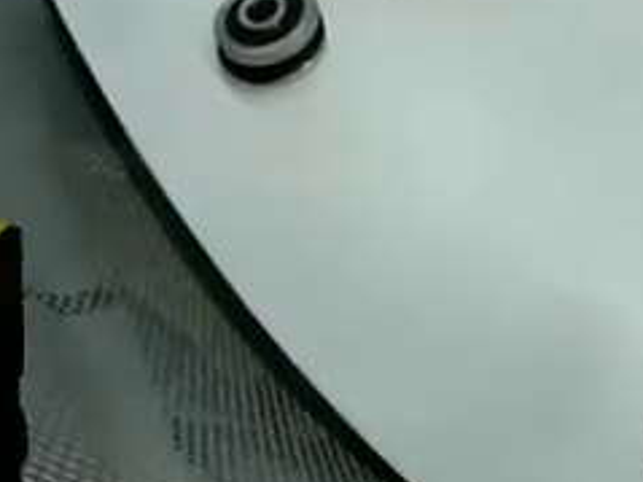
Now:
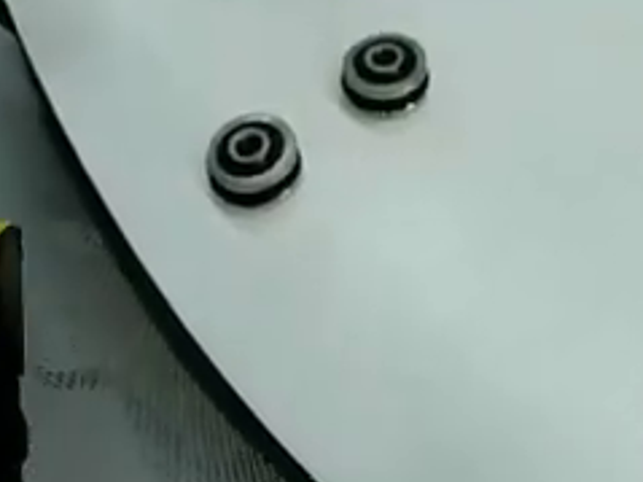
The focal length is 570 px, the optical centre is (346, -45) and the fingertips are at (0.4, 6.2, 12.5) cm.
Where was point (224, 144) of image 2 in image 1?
[234, 10]
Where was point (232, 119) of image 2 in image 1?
out of view
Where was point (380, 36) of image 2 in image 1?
out of view
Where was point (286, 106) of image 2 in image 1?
out of view
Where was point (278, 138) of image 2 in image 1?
[296, 1]
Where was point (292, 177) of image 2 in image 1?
[313, 45]
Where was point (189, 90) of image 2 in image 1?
out of view
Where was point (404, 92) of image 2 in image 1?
out of view
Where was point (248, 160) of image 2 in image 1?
[262, 26]
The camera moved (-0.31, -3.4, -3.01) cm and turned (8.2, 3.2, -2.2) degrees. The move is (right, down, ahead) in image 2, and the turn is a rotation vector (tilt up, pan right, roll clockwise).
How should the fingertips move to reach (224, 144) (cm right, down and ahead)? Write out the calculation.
In image 1: (234, 10)
Lens distortion: too large to triangulate
Depth by eye ~ 24.9 cm
Right of the camera ~ -5.6 cm
Down from the camera ~ 8.7 cm
Offset = (right, down, depth) - fingertips = (-5.6, 8.7, 24.9) - (0.4, 6.2, 12.5) = (-6.0, 2.5, 12.4) cm
Between the fingers? no
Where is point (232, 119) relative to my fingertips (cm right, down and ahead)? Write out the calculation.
In image 1: out of view, so can't triangulate
Depth by eye ~ 28.2 cm
Right of the camera ~ -5.9 cm
Down from the camera ~ 8.5 cm
Offset = (right, down, depth) - fingertips = (-5.9, 8.5, 28.2) - (0.4, 6.2, 12.5) = (-6.3, 2.3, 15.7) cm
Between the fingers? no
